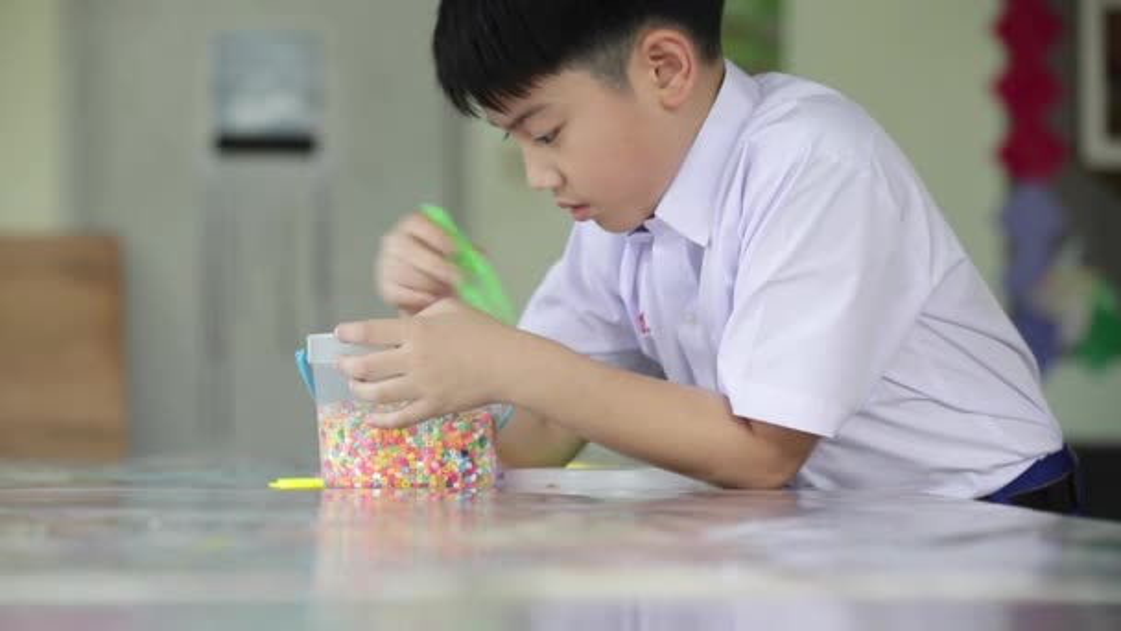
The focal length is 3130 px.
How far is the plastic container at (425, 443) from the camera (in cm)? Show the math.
Endpoints: (316, 413), (493, 415)
Actual size ≈ 13.1 cm
Size in pixels = √((493 − 316)² + (415 − 413)²) = 177 px
Distance = focal length × actual size / size in pixels = 3130 × 13.1 / 177 = 231.7 cm
